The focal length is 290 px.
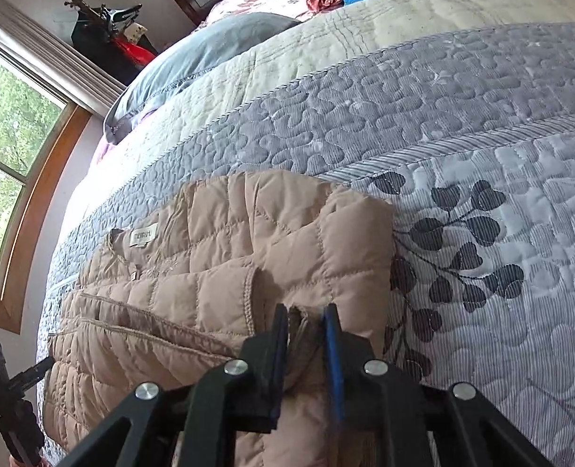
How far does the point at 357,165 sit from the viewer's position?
0.219 metres

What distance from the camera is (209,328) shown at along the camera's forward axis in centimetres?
17.3

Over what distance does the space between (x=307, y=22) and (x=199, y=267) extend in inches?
16.50

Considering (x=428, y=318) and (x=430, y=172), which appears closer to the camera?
(x=428, y=318)

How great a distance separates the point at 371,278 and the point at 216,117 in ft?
1.078

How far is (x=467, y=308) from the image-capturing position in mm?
141

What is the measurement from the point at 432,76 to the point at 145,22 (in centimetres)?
274.0

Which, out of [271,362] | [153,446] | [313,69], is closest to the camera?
[153,446]

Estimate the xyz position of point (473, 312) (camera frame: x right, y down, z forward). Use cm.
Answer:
(10.8, 4.6, 13.8)

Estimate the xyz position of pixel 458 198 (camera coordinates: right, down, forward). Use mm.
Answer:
(113, -24, 167)

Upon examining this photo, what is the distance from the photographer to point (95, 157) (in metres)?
0.981

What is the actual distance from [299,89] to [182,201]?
6.96 inches

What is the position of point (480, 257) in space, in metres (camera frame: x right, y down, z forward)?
(0.117, 0.014, 0.146)

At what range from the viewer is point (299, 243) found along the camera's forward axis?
17.5cm

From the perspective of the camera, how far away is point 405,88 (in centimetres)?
22.3

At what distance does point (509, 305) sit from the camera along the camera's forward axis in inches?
5.02

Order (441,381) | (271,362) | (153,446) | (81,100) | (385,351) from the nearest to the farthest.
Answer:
(153,446), (271,362), (441,381), (385,351), (81,100)

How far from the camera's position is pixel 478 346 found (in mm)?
129

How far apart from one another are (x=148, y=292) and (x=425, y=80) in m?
0.306

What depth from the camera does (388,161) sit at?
20.5cm

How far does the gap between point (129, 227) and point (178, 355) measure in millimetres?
307

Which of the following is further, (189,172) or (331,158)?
(189,172)
